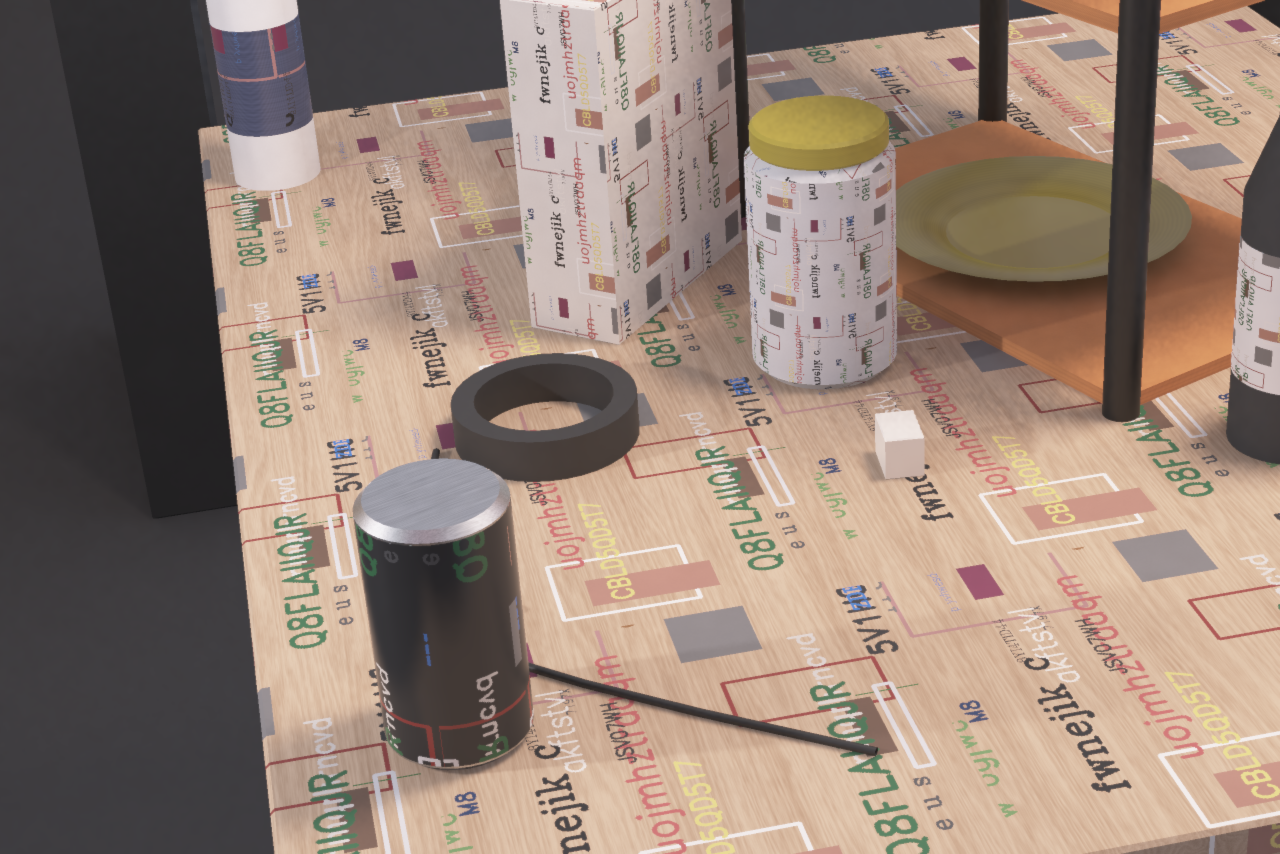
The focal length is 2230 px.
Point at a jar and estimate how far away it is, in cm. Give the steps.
Location: (821, 241)
Edges: (819, 96), (821, 388)
Apparent size = √((821 - 819)² + (388 - 96)²) = 292 px
Real size ≈ 16.0 cm
Distance = focal length · real size / apparent size = 2230 · 16.0 / 292 = 122.2 cm
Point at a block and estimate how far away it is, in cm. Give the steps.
Location: (899, 444)
Edges: (896, 412), (903, 477)
Apparent size = √((903 - 896)² + (477 - 412)²) = 65 px
Real size ≈ 3.5 cm
Distance = focal length · real size / apparent size = 2230 · 3.5 / 65 = 120.1 cm
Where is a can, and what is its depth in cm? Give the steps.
Location: (445, 612)
Edges: (426, 460), (464, 768)
Apparent size = √((464 - 426)² + (768 - 460)²) = 310 px
Real size ≈ 13.3 cm
Distance = focal length · real size / apparent size = 2230 · 13.3 / 310 = 95.7 cm
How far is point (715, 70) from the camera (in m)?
1.347
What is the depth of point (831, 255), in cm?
119.9
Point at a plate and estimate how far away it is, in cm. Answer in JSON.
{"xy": [1025, 218], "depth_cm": 139.8}
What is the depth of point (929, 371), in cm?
125.6
